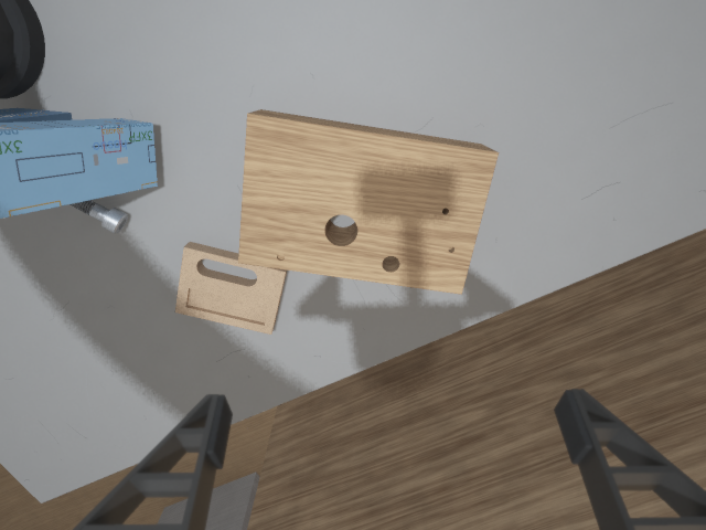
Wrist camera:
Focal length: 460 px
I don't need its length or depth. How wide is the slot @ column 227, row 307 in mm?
19 millimetres
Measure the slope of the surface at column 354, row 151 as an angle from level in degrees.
0°
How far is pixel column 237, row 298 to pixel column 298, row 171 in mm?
134 millimetres
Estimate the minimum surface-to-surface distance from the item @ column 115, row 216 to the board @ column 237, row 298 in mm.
52 millimetres
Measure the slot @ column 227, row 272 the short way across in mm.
16 millimetres
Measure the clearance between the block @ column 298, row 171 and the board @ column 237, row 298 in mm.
12 millimetres
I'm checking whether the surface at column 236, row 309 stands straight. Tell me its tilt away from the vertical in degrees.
89°
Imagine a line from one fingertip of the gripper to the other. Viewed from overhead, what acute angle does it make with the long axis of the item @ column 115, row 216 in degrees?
32°
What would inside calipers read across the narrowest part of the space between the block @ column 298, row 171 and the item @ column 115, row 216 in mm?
101 millimetres
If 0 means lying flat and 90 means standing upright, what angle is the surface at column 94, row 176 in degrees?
66°
